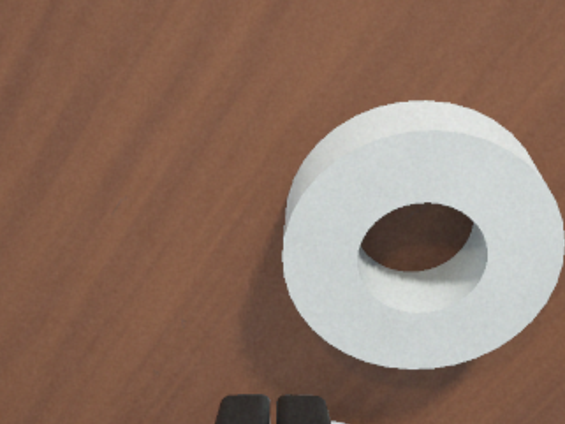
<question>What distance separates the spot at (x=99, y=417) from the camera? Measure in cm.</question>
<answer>24.3 cm.</answer>
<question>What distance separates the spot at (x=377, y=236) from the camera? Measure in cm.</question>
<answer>20.8 cm.</answer>
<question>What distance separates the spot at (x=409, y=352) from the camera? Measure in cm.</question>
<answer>20.2 cm.</answer>
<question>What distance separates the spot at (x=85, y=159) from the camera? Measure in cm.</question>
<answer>20.0 cm.</answer>
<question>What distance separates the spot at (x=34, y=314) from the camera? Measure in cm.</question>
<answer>22.5 cm.</answer>
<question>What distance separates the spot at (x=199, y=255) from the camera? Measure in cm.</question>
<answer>21.3 cm.</answer>
